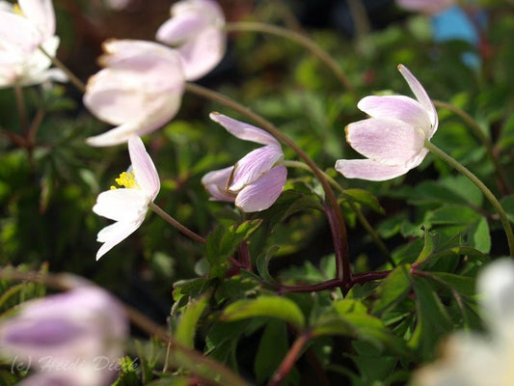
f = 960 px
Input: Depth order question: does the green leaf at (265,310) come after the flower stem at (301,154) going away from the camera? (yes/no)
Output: No
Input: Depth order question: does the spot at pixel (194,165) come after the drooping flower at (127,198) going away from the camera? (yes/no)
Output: Yes
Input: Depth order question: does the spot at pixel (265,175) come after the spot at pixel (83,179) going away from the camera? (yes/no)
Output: No
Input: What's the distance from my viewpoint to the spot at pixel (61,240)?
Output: Around 0.337 metres.
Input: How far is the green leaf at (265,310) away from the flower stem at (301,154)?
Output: I'd say 0.056 metres.
